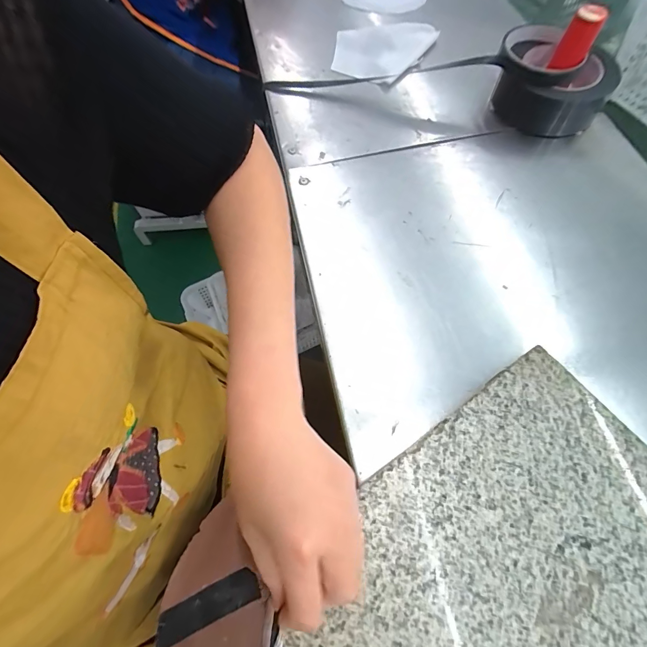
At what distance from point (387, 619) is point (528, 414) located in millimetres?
171

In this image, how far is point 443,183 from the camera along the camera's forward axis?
395 mm

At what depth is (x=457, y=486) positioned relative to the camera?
252 mm

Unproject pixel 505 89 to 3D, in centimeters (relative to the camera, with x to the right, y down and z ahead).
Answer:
(21.4, -27.6, 41.6)

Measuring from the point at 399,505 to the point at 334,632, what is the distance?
8.5cm

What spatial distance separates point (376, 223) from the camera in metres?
0.385

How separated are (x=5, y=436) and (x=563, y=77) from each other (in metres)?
0.557

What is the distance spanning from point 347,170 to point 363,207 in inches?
2.25

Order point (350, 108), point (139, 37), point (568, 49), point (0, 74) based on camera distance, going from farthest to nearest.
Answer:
1. point (350, 108)
2. point (568, 49)
3. point (139, 37)
4. point (0, 74)

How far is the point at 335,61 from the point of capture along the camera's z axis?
50.1cm

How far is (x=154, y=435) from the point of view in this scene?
10.20 inches

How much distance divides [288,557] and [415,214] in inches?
13.08

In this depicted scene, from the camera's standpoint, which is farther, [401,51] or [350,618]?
[401,51]

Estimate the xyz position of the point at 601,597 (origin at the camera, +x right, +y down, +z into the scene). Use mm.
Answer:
(175, 173, 223)

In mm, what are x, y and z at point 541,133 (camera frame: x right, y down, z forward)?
(260, -227, 422)

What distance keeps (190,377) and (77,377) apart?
179mm

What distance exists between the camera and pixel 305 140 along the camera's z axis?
0.439 meters

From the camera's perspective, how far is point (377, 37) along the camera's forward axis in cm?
50.8

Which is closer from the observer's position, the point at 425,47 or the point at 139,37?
the point at 139,37

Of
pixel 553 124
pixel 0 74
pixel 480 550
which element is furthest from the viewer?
pixel 553 124

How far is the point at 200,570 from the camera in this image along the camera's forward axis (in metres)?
0.243

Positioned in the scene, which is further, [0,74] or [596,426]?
[596,426]

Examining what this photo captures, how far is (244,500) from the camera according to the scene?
0.199m
